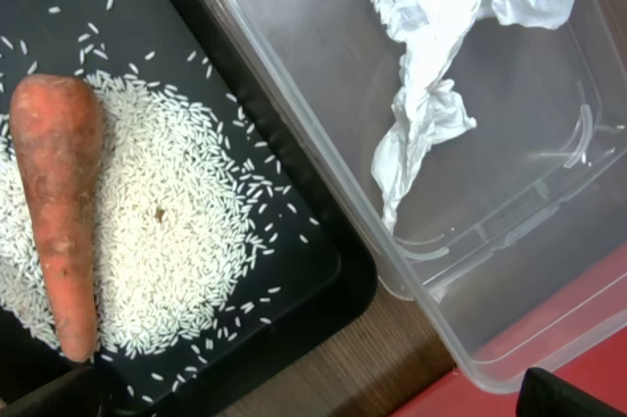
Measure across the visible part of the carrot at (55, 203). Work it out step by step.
True span ≈ 12.4 cm
Endpoints: (55, 76), (55, 327)
Apparent span = 327 − 76 = 251 px
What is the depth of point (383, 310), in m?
0.270
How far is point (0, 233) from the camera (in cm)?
22.4
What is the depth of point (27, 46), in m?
0.210
